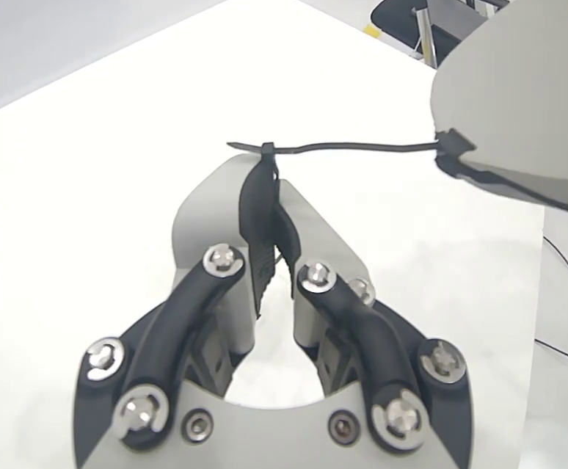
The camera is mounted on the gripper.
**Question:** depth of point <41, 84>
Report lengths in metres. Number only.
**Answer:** 1.190

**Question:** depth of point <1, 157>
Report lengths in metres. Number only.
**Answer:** 0.322

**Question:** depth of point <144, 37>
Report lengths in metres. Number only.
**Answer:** 1.455

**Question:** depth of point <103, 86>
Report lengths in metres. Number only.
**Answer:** 0.399

